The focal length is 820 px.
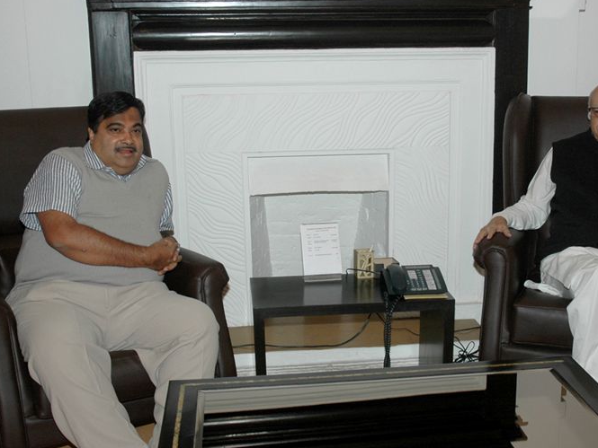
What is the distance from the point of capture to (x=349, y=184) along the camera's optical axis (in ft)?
12.1

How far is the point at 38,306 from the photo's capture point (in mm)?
2550

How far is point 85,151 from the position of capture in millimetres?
2756

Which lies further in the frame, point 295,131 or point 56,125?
point 295,131

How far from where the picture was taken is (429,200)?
12.2 ft

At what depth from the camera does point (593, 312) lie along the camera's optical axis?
8.83 ft

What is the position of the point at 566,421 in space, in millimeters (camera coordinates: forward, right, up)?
(2049, 686, -507)

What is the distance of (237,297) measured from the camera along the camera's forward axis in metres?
3.74

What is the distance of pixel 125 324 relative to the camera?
2.62m

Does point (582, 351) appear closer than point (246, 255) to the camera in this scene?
Yes

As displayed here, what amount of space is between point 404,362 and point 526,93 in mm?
1296

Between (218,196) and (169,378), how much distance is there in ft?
4.06

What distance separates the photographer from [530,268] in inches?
126

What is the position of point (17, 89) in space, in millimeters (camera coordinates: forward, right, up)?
(3612, -1211, 582)

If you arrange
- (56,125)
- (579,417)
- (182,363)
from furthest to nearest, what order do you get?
(56,125), (182,363), (579,417)

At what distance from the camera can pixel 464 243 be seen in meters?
3.78

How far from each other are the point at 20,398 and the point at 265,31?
1.80 meters

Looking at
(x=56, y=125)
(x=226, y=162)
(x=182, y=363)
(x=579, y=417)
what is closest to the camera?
(x=579, y=417)

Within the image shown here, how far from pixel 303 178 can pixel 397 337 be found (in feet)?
2.77

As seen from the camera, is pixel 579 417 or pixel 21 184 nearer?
pixel 579 417

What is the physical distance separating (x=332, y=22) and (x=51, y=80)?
1236 mm

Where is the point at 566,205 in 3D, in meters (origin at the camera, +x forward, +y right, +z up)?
(3.07, 1.02, 0.07)

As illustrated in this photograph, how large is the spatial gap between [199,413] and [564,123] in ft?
6.58
